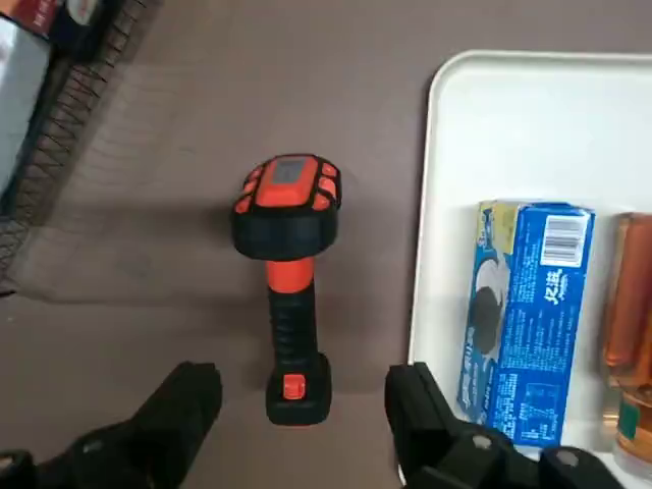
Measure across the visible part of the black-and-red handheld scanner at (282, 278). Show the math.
Physical size: about 19.6 cm
Endpoints: (276, 423), (288, 155)
Size in pixels = sqrt((288 - 276)^2 + (423 - 155)^2) = 268 px
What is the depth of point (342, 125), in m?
0.312
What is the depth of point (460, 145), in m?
0.307
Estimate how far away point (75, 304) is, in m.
0.351
